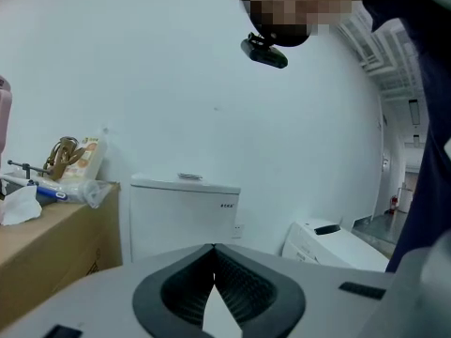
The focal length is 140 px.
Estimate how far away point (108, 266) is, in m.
0.404
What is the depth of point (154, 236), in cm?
41.4
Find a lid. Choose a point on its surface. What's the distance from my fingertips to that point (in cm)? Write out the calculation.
Where the fingertips would meet: pixel (223, 243), depth ~ 11.0 cm
Lid: pixel (140, 179), depth ~ 38.2 cm
Ahead = object depth - fingertip depth = 38.2 - 11.0 = 27.2 cm
Right of the fingertips ~ -22.1 cm
Down from the fingertips ~ -4.9 cm
Total distance = sqrt(ahead**2 + right**2 + down**2) = sqrt(27.2**2 + (-22.1)**2 + (-4.9)**2) = 35.4 cm
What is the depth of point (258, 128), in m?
0.699
